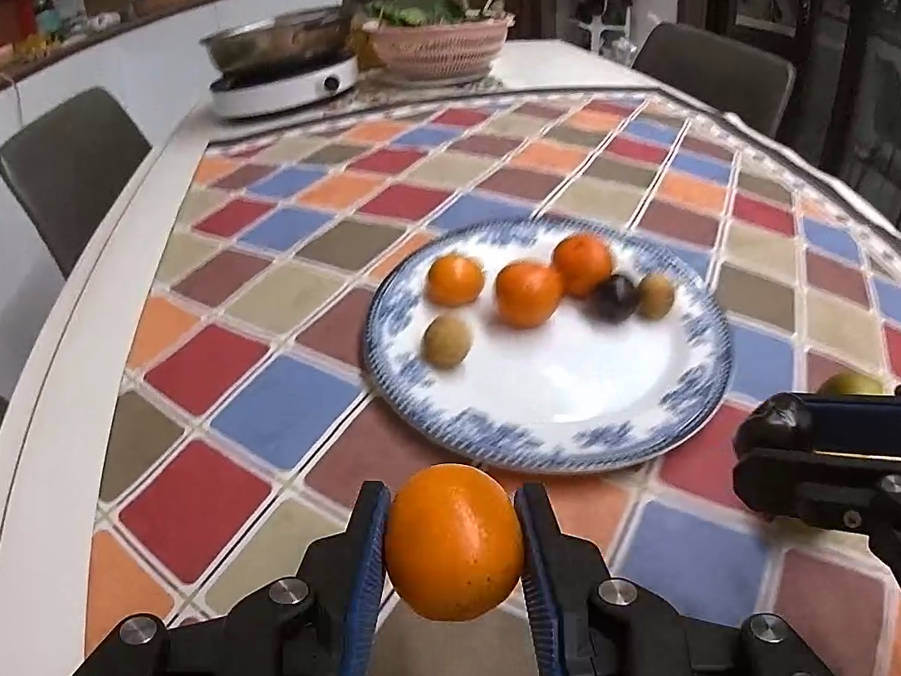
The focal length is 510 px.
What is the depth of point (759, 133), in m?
0.62
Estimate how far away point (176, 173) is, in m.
0.56
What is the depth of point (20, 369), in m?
0.81
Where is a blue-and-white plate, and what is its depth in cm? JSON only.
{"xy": [575, 393], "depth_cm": 26.6}
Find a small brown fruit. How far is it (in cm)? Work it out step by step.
Pixel: (446, 340)
Opposite edges: (427, 361), (465, 323)
Span in pixels = sqrt((465 - 427)**2 + (361 - 323)**2) = 54 px
Real span ~ 2.9 cm
Depth = focal length * real span / span in pixels = 510 * 2.9 / 54 = 27.4 cm
